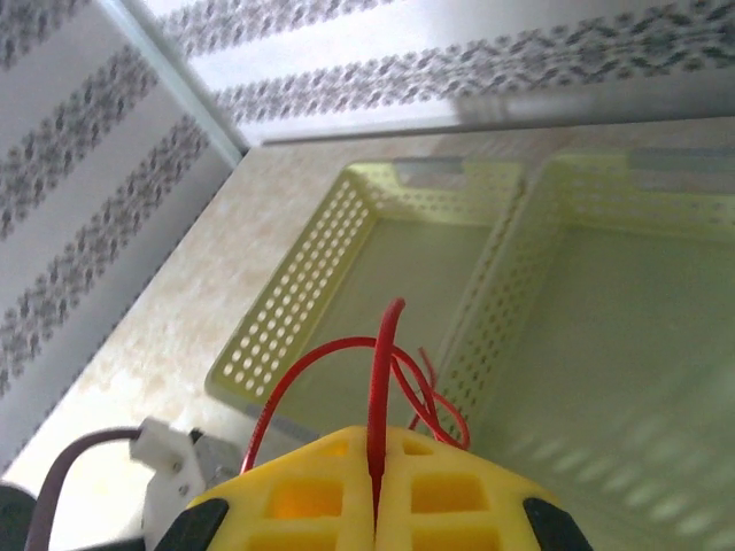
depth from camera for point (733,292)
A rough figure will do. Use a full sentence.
From the viewpoint of this photo, point (733,292) is 34 centimeters away.

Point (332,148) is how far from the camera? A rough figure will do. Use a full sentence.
In camera coordinates, point (332,148) has a depth of 71 centimeters.

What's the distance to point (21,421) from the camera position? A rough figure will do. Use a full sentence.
Looking through the camera, point (21,421) is about 64 centimeters away.

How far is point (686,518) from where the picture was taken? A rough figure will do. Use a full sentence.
The camera is separated from point (686,518) by 27 centimeters.

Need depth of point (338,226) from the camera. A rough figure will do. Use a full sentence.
Point (338,226) appears at a camera distance of 51 centimeters.

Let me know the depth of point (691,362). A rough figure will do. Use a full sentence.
The scene depth at point (691,362) is 32 centimeters.

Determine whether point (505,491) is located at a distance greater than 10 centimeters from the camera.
no

